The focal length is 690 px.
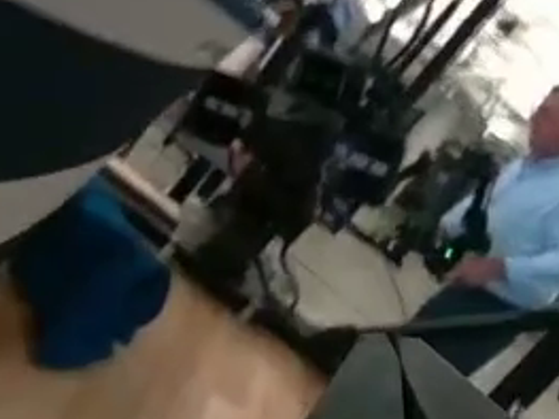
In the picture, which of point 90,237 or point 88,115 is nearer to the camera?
point 88,115

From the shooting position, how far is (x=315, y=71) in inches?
24.27

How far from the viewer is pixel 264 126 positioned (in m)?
0.574

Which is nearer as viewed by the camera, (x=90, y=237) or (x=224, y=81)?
(x=90, y=237)

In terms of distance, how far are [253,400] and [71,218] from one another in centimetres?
21.5

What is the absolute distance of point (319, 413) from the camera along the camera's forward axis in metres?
0.076

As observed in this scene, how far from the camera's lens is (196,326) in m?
0.632

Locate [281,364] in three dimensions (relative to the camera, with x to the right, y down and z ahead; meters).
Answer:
(0.003, 0.157, 0.689)

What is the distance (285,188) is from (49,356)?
0.355 metres

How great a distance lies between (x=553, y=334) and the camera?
2.580 feet

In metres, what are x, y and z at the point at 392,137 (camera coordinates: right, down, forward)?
(0.097, -0.061, 0.589)

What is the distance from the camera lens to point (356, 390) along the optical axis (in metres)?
0.083

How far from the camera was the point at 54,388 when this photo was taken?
0.420m

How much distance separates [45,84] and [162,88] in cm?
10.3

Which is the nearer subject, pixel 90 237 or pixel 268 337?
pixel 90 237

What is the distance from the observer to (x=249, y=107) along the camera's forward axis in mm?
607

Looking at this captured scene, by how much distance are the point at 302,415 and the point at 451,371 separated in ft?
1.826

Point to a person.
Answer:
[538,205]
